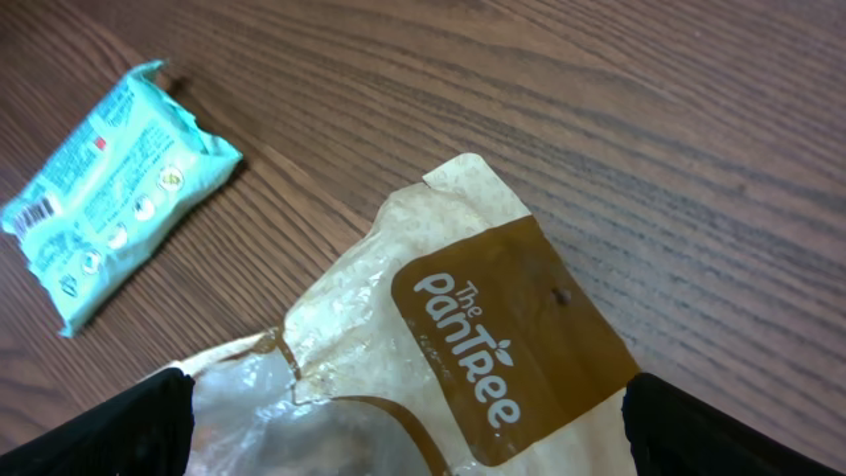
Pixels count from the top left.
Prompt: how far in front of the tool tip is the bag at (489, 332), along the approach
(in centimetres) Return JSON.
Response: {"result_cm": 3.7}

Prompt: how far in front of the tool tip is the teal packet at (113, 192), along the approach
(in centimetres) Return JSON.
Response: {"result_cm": 12.1}

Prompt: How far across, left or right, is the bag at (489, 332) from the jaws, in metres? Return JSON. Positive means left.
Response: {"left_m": -0.022}

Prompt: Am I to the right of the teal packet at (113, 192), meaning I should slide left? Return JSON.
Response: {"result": true}

